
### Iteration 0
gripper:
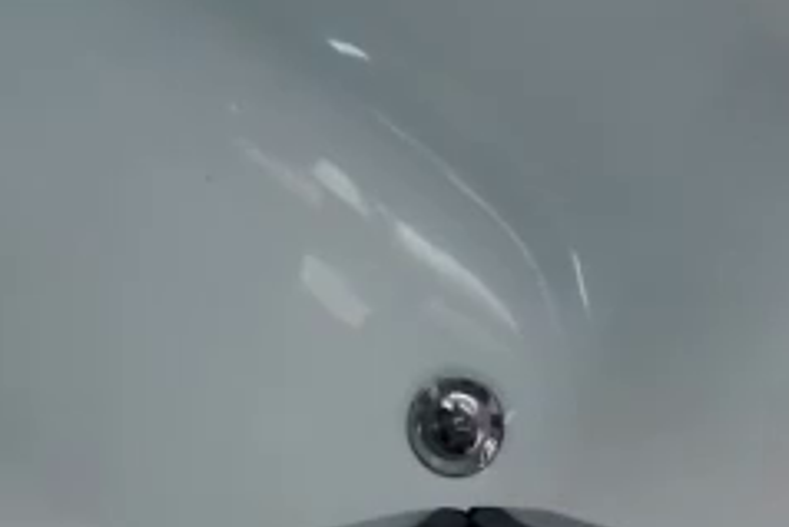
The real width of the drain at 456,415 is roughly 0.07 metres.
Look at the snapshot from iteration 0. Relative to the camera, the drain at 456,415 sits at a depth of 0.33 metres.

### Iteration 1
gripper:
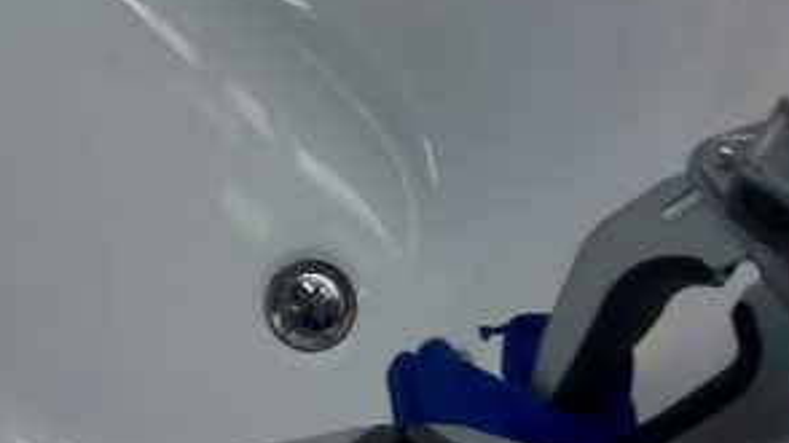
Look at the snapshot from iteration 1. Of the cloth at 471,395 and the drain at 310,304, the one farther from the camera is the drain.
